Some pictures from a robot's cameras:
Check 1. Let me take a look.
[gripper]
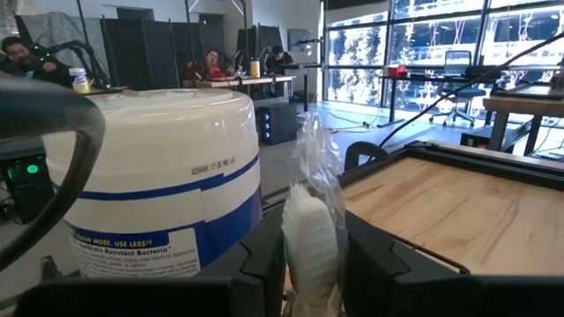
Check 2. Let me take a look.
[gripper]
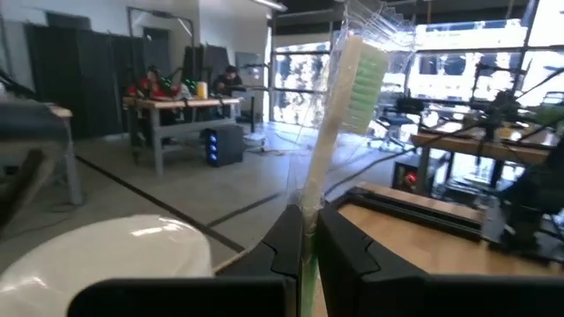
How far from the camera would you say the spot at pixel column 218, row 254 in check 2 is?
Approx. 201 cm
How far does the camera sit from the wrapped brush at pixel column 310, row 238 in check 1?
Approx. 8 cm
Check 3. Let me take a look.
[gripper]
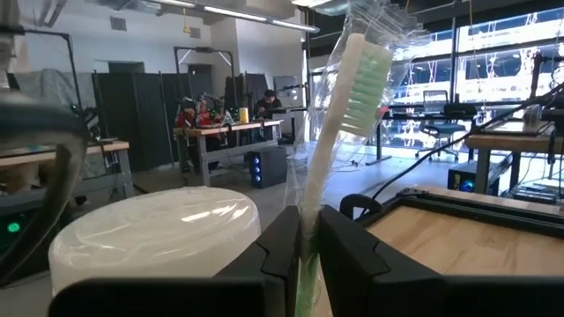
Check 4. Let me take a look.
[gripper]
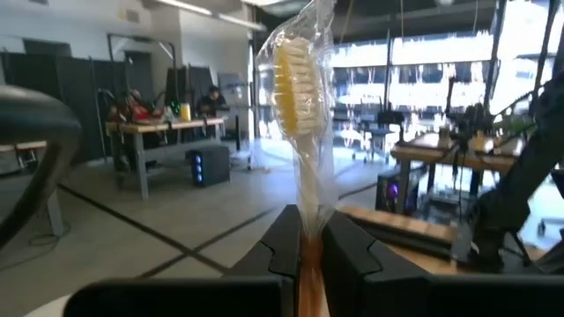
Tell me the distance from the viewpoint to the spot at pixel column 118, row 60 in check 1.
Approx. 464 cm
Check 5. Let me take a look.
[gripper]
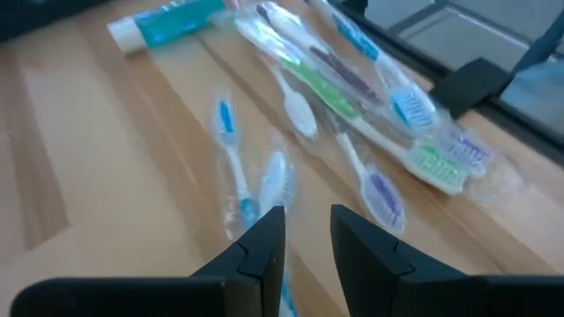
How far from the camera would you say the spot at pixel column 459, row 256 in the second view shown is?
Approx. 54 cm
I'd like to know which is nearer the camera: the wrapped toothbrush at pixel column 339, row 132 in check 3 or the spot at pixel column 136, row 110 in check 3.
The wrapped toothbrush at pixel column 339, row 132 in check 3
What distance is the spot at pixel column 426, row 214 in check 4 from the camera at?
Approx. 230 cm
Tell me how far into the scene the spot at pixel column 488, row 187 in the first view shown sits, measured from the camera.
Approx. 52 cm
